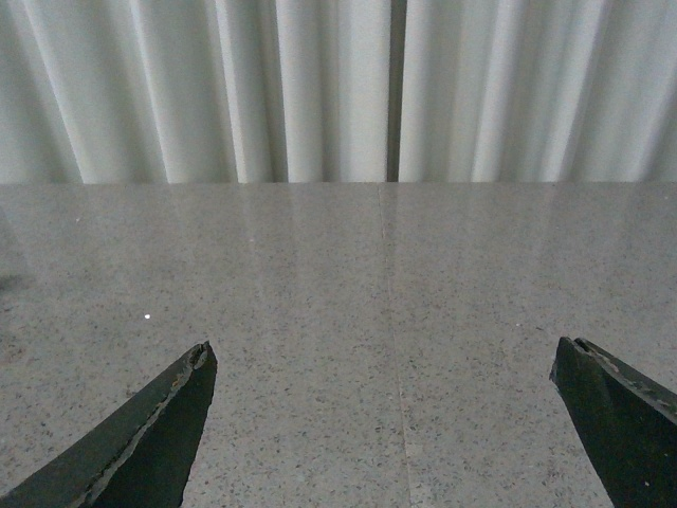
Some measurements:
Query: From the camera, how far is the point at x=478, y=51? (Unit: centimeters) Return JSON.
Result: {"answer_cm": 59.8}
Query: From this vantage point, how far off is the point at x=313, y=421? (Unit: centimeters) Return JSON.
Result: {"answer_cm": 27.8}
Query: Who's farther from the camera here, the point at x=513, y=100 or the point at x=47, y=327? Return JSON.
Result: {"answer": "point at x=513, y=100"}
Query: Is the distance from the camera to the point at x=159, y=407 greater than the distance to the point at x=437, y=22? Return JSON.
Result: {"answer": false}
